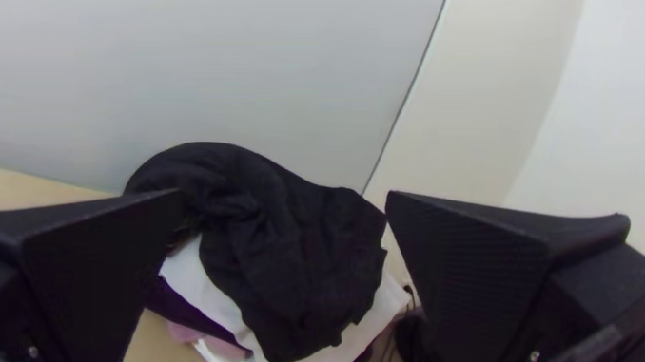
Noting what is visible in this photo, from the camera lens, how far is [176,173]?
0.252 metres

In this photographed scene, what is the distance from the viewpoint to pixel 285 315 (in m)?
0.225

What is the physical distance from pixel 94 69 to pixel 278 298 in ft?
1.434

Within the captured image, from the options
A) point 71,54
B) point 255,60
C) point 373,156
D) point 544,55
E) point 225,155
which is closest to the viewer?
point 225,155

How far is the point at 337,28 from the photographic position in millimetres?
550

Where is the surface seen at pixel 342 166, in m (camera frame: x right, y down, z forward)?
(0.045, -0.032, 0.752)

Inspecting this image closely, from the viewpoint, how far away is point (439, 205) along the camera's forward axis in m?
0.081

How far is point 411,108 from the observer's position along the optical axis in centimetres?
74.6

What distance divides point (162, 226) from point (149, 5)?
0.447 metres

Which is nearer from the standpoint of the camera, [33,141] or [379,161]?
[33,141]

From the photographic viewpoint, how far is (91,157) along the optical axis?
1.516 feet

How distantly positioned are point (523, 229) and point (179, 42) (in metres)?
0.512

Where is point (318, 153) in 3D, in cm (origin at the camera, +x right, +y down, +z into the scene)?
(-0.9, -5.8, 69.4)

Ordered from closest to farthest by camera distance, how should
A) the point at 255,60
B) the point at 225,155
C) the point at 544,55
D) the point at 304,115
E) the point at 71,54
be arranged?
the point at 225,155, the point at 71,54, the point at 255,60, the point at 304,115, the point at 544,55

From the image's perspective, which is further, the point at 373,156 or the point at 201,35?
the point at 373,156

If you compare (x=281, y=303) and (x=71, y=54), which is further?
(x=71, y=54)

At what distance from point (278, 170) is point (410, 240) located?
0.257 metres

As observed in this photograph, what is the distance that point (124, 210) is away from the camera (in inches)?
2.64

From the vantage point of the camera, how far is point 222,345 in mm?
288

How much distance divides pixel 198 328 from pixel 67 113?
1.308 feet

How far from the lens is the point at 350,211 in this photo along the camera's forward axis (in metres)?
0.313

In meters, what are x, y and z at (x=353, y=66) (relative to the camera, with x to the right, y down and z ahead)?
(0.064, -0.223, 0.612)

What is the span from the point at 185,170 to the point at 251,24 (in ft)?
1.064
